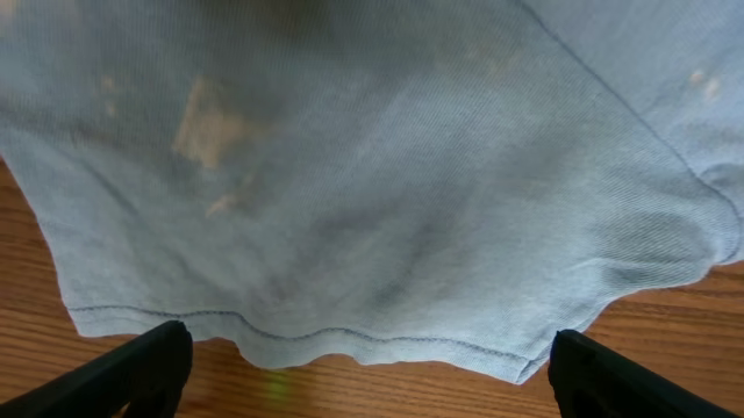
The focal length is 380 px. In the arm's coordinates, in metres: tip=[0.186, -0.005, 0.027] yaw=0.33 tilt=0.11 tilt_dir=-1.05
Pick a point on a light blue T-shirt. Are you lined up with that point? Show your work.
Light blue T-shirt: pixel (380, 181)
Where the gripper would land: (367, 242)
Gap right in the image ≈ 0.004 m
Gap up in the image ≈ 0.024 m
Image right, in the arm's axes = (cos(yaw), sin(yaw)) = (cos(0.33), sin(0.33)) = (0.946, 0.324)
Image up, in the arm's axes = (-sin(yaw), cos(yaw)) = (-0.324, 0.946)
Move = gap right × image right + gap up × image up = 0.004 × (0.946, 0.324) + 0.024 × (-0.324, 0.946) = (-0.004, 0.024) m
New position = tip + move = (0.186, -0.005) + (-0.004, 0.024) = (0.182, 0.019) m
Length of the move = √((-0.004)² + 0.024²) = 0.024 m
Lined up (within 0.02 m)? 0.024 ≥ 0.02, so no
